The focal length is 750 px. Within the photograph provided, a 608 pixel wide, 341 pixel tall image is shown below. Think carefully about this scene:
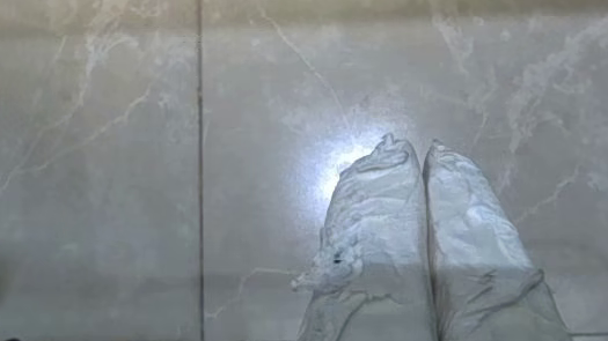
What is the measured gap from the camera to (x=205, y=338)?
75.2cm

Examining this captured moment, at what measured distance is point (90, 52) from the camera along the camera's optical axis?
31.90 inches

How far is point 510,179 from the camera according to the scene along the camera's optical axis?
74.9cm

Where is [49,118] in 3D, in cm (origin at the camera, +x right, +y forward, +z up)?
(-26.8, 80.2, 5.3)

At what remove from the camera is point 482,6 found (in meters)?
0.781

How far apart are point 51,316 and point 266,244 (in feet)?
0.764

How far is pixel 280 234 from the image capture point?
0.761 m

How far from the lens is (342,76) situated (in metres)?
0.782

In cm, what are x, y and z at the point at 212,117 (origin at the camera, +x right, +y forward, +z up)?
(-9.6, 78.7, 5.4)

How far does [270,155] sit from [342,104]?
91 mm

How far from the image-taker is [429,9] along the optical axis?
786 mm

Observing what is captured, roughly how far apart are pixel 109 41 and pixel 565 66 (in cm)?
48.0

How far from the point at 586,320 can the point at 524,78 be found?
0.841 feet

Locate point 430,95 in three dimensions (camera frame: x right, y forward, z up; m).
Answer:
(0.130, 0.770, 0.077)

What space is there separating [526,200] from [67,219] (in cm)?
47.3

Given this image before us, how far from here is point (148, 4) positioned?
813mm

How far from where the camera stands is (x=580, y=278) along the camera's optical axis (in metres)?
0.725

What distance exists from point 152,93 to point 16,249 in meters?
0.214
